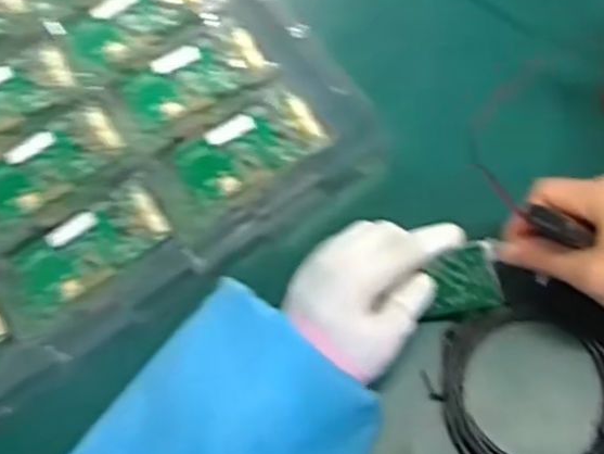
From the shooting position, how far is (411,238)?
44.1 cm

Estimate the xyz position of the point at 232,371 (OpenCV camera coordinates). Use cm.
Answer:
(-3.6, 7.6, 41.0)

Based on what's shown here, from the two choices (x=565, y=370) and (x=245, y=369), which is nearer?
(x=245, y=369)

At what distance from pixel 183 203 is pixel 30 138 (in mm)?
122

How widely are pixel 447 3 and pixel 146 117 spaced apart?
26.5cm

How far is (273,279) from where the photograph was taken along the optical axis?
1.692 feet

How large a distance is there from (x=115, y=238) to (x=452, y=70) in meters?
0.306

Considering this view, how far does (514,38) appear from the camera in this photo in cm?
58.6

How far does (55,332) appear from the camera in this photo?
1.644ft

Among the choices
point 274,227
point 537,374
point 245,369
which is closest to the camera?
point 245,369

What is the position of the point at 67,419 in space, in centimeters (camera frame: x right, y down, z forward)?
(-15.0, 12.3, 50.8)

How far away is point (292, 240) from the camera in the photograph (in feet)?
1.684

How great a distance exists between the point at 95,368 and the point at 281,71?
0.233 metres

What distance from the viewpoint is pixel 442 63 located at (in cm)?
63.6

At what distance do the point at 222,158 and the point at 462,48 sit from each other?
0.234 metres

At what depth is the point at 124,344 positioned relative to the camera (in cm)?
51.2

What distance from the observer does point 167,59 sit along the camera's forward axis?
21.73 inches

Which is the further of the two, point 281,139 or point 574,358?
point 281,139

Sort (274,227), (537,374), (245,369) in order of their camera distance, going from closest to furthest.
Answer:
(245,369) < (537,374) < (274,227)

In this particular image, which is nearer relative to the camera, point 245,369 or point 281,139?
point 245,369

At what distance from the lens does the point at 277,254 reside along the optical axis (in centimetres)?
51.3

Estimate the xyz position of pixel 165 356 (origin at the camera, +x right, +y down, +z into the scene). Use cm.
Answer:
(-7.9, 7.6, 45.7)

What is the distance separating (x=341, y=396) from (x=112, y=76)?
0.288 meters
